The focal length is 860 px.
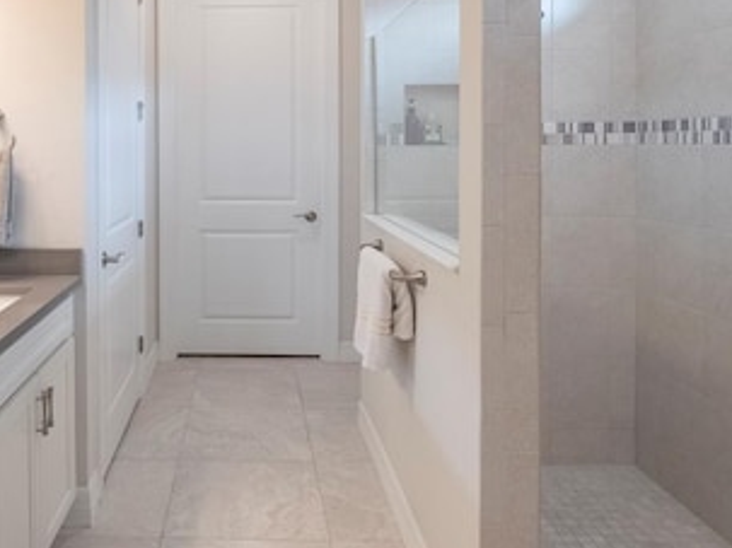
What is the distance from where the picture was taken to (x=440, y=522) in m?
2.30

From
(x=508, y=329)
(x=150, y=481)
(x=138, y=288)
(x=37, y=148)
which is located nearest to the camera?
(x=508, y=329)

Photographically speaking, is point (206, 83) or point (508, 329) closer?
point (508, 329)

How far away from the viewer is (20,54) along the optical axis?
2618mm

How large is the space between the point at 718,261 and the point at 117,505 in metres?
2.15

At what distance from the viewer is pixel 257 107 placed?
511cm

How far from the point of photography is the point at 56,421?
240 cm

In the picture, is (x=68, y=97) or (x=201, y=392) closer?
(x=68, y=97)

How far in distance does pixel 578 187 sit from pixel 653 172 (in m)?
0.27

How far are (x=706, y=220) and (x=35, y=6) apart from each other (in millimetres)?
2289

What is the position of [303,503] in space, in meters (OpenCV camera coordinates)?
(-0.23, 0.81, 3.05)

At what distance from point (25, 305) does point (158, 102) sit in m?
3.02

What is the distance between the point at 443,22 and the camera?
2.30 m

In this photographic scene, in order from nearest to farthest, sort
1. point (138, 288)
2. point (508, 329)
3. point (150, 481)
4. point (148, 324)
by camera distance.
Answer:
point (508, 329)
point (150, 481)
point (138, 288)
point (148, 324)

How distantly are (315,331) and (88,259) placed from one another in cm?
259

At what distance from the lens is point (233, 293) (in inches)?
205

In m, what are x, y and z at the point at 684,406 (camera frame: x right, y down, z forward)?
(1.08, 0.46, 3.20)

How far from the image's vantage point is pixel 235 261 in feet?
17.0

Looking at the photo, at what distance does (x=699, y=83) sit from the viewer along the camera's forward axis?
3.05 meters

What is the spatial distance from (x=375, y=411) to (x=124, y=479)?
3.41 feet

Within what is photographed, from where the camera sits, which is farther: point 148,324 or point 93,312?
point 148,324

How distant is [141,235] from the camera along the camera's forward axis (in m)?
4.14

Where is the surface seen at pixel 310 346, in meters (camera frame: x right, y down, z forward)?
(-0.35, 0.44, 5.26)
